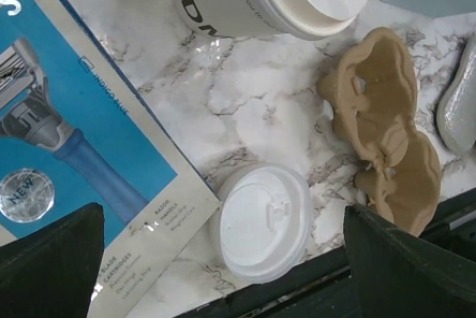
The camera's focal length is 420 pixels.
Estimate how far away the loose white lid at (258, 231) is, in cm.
32.2
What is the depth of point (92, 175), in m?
0.241
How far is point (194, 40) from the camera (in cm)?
30.6
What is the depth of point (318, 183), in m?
0.399
